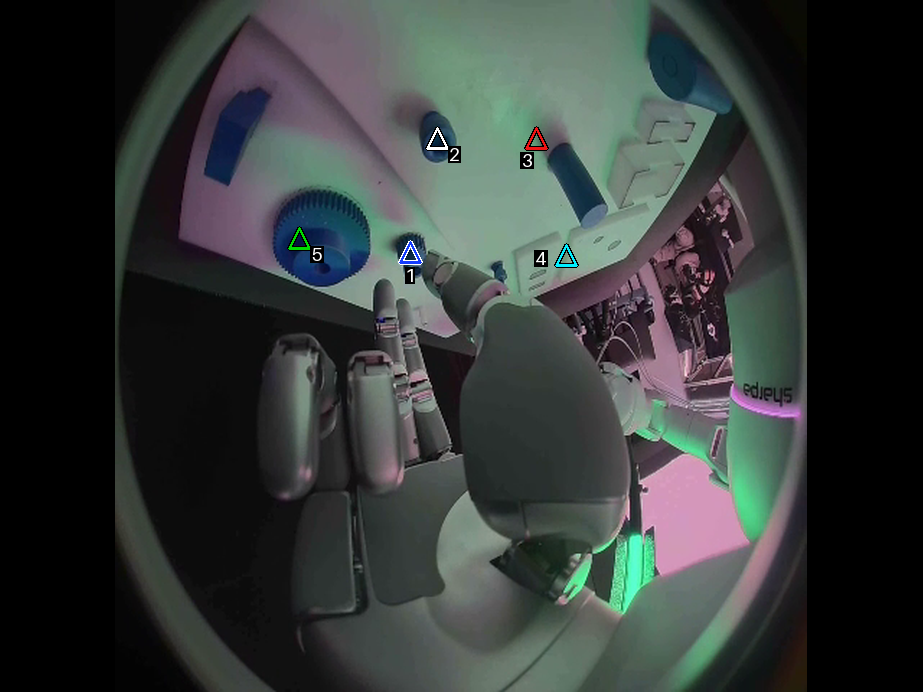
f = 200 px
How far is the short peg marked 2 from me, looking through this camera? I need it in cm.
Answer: 5 cm
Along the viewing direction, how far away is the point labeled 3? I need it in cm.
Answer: 7 cm
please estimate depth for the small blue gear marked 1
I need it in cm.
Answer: 13 cm
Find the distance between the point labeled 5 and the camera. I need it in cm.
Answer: 8 cm
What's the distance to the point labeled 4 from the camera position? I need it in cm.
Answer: 20 cm
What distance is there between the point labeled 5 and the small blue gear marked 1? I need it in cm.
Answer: 7 cm
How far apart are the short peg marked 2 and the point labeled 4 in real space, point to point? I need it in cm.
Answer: 21 cm
